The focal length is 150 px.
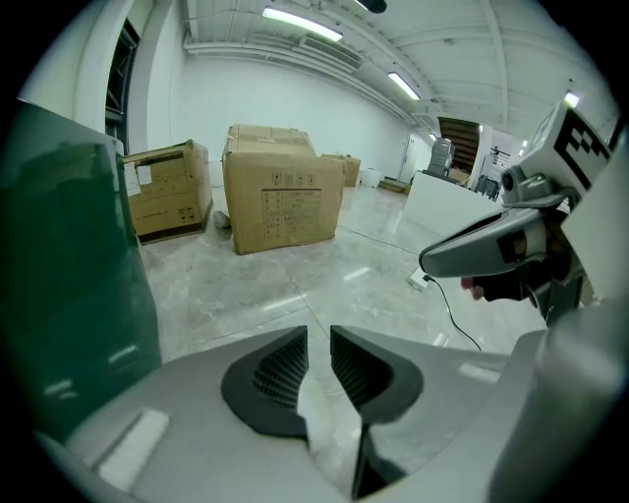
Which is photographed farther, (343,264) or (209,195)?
(209,195)

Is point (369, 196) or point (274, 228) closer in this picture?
point (274, 228)

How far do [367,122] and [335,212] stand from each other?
414.3 centimetres

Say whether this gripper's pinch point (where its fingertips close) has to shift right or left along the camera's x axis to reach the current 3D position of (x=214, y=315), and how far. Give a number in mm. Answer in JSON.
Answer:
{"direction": "left", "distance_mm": 328}

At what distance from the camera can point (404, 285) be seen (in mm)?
627

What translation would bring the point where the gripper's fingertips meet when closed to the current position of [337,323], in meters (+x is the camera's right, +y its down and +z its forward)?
(0.057, 0.163, 0.332)

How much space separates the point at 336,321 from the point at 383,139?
522.2cm

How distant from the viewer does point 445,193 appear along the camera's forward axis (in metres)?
1.192

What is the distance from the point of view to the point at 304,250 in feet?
2.499

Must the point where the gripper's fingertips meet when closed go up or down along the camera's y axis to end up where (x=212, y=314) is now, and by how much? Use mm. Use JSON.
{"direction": "down", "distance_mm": 136}

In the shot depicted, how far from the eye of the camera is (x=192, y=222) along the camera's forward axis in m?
0.728

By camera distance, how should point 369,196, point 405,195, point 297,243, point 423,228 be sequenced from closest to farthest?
1. point 297,243
2. point 423,228
3. point 369,196
4. point 405,195

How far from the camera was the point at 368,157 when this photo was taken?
3713mm

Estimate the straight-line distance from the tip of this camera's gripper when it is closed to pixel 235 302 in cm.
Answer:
45.6

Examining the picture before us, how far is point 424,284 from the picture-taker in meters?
0.602

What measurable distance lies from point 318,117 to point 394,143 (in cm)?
293.2

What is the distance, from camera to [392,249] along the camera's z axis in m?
0.904

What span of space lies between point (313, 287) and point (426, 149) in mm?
7818

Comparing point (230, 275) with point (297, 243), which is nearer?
point (230, 275)

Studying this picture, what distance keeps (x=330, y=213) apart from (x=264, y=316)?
58.7 centimetres

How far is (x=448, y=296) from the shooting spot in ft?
1.923

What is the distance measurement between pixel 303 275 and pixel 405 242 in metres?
0.853

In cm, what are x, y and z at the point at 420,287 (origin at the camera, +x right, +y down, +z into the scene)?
(47.8, 15.0, 60.1)

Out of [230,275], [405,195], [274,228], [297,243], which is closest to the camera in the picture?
[230,275]

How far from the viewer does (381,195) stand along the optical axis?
284.9 centimetres

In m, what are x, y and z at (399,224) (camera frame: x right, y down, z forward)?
(0.820, -0.304, 1.353)

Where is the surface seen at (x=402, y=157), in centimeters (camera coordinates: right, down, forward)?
(310.4, -354.1, 440.2)
